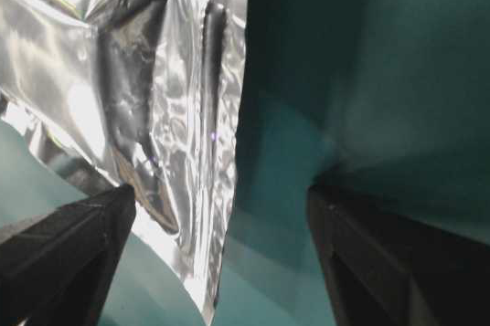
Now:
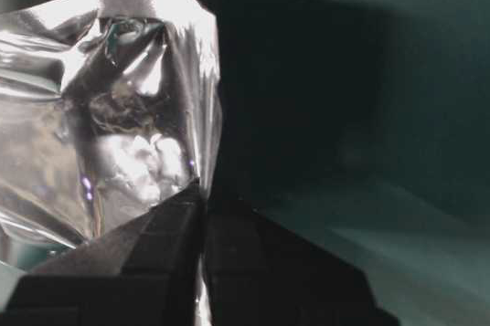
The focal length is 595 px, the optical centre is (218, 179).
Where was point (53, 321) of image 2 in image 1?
on the gripper
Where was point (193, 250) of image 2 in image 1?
on the gripper
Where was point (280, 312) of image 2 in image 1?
on the gripper
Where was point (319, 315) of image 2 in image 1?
on the gripper
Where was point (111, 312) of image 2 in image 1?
on the gripper
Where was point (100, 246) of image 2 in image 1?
on the gripper
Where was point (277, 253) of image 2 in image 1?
on the gripper
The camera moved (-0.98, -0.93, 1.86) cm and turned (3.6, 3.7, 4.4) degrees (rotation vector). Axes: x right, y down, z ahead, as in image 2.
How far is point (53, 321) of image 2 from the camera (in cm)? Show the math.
In image 1: it moves with the camera, so can't triangulate
Depth by eye ≈ 7.9 cm
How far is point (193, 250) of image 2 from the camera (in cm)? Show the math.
In image 1: it moves with the camera, so can't triangulate
Depth by eye ≈ 12.4 cm
